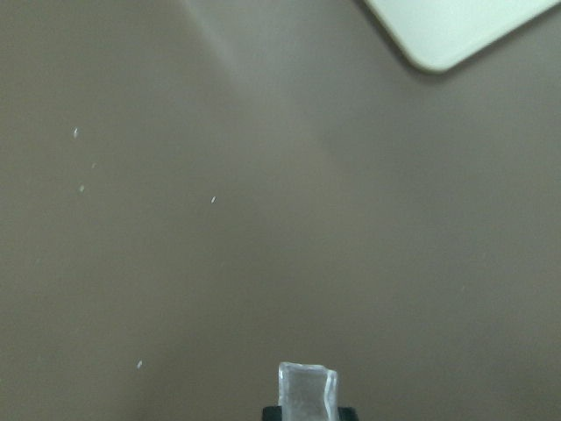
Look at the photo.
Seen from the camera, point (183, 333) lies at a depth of 34.8 centimetres.
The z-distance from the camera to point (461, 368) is 37.3 centimetres.
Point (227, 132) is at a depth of 40.4 centimetres.
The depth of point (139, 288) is 35.3 centimetres.
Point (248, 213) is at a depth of 38.5 centimetres.
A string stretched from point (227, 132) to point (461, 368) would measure 31.4 centimetres.
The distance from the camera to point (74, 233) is 35.8 centimetres.
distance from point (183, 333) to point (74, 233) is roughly 13.0 centimetres
